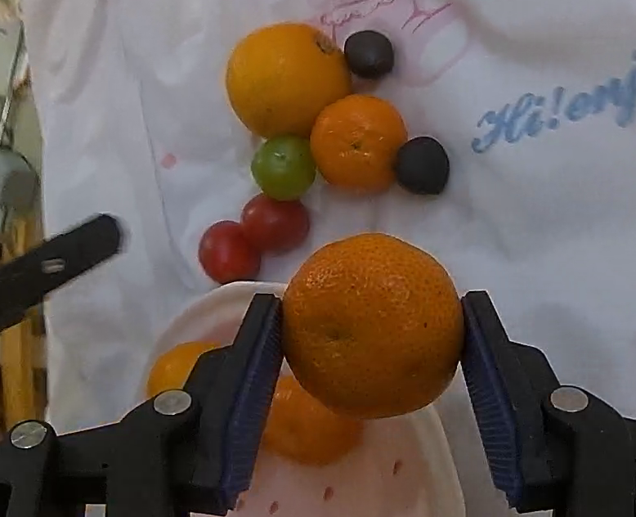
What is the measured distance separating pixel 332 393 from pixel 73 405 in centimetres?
29.1

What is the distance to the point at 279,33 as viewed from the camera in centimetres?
21.8

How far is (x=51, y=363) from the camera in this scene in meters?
0.375

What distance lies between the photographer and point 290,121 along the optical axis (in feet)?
0.726

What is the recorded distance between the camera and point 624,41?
5.76 inches

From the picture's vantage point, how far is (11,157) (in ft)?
5.718

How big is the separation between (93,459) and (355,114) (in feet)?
0.557

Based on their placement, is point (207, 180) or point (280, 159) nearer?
point (280, 159)

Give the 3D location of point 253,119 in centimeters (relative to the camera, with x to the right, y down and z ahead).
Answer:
(-3.1, -6.4, 22.7)

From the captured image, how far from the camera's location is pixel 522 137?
0.178 m

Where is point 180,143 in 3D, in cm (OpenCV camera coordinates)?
(-8.8, -7.0, 30.3)

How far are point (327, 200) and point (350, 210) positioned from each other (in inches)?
0.56

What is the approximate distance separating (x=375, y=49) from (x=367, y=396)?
0.171 m

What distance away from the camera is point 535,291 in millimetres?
168

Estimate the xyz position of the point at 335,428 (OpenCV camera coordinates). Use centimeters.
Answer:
(0.6, 7.0, 19.8)

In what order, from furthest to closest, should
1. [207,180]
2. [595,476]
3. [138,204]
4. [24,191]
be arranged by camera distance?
[24,191]
[138,204]
[207,180]
[595,476]

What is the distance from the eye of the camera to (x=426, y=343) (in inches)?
4.07

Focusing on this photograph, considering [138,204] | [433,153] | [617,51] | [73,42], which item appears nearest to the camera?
[617,51]

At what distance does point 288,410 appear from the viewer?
0.203 metres

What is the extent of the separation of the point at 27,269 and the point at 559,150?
198mm

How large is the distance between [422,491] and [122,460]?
155mm

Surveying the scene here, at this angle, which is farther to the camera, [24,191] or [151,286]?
[24,191]

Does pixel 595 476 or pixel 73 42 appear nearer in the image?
pixel 595 476
